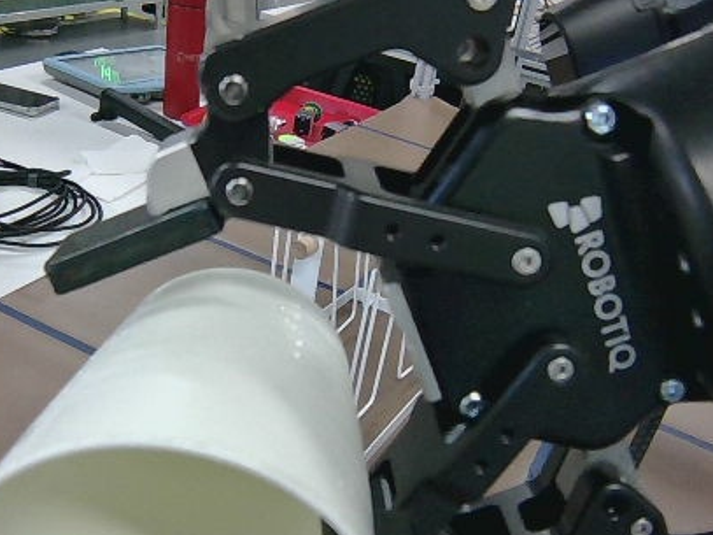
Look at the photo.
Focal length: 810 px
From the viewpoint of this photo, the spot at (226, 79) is 151 mm away.
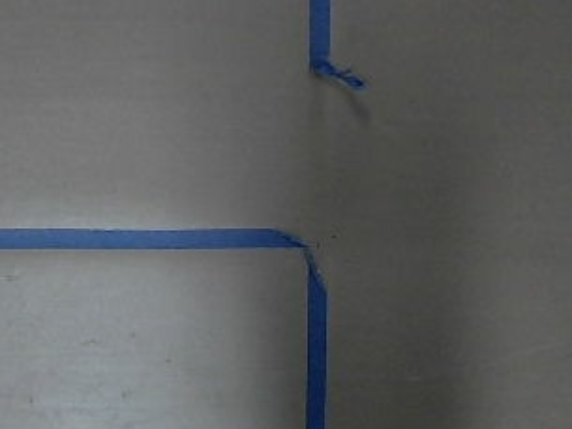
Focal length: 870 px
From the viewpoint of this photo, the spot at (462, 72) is 445 mm away.
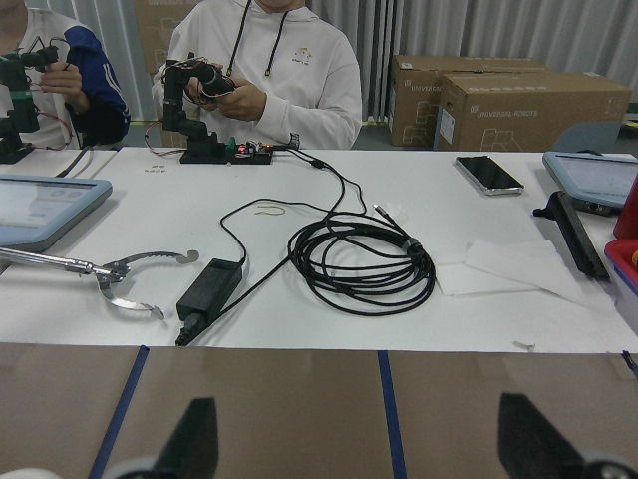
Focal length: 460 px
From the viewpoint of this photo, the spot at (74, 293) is 649 mm away.
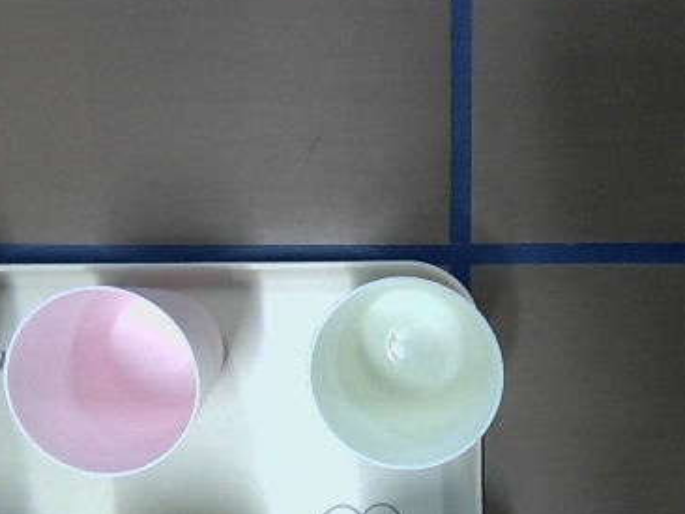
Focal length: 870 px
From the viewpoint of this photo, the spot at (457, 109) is 411 mm away.
